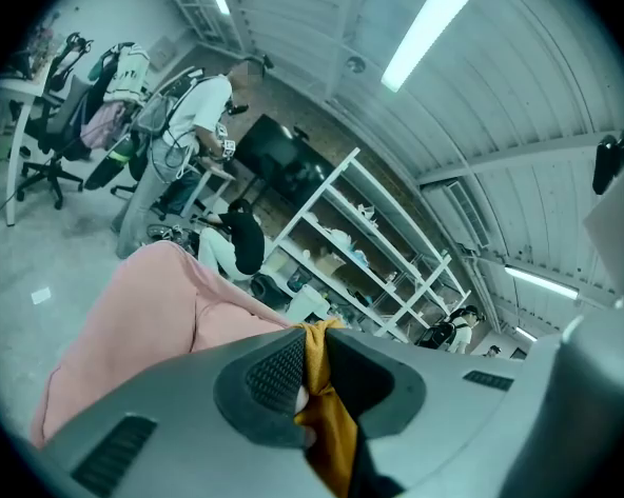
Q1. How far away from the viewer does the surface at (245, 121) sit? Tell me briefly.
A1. Roughly 202 centimeters.

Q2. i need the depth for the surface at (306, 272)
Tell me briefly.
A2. Close to 198 centimeters.

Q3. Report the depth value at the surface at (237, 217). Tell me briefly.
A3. Looks like 128 centimeters.

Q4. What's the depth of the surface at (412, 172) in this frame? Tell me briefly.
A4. That's 229 centimeters.

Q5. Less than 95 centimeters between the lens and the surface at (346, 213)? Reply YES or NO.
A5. NO

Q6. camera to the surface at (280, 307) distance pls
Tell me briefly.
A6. 180 centimeters, roughly.

